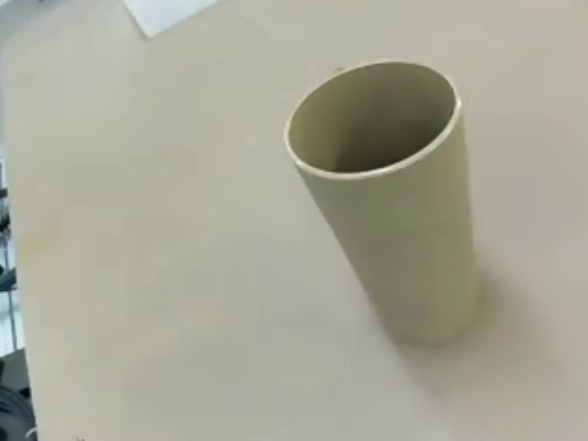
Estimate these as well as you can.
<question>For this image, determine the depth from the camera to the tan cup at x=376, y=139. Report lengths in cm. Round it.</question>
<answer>37 centimeters</answer>
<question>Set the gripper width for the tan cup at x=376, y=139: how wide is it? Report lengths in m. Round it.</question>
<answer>0.07 meters</answer>
